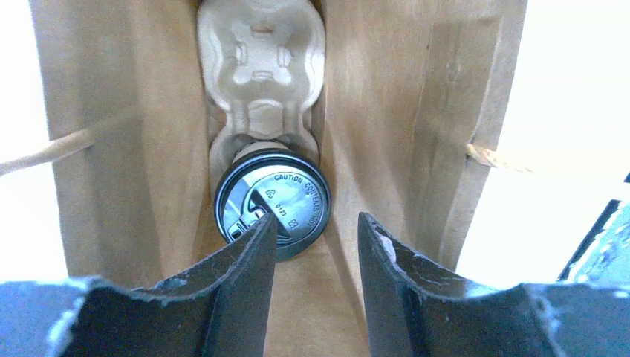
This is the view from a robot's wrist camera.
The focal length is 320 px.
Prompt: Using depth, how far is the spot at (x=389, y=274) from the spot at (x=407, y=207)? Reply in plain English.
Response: Straight line: 66 mm.

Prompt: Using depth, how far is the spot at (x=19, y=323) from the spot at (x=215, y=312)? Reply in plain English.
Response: Straight line: 33 mm.

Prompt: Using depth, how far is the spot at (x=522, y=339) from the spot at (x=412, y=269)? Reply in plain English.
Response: Straight line: 50 mm.

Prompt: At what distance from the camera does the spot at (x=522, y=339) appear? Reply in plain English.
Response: Its depth is about 34 mm.

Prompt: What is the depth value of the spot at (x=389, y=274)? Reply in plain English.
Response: Looks like 80 mm.

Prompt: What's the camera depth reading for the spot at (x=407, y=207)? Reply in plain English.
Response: Approximately 142 mm.

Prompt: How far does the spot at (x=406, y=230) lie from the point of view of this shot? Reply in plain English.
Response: About 141 mm.

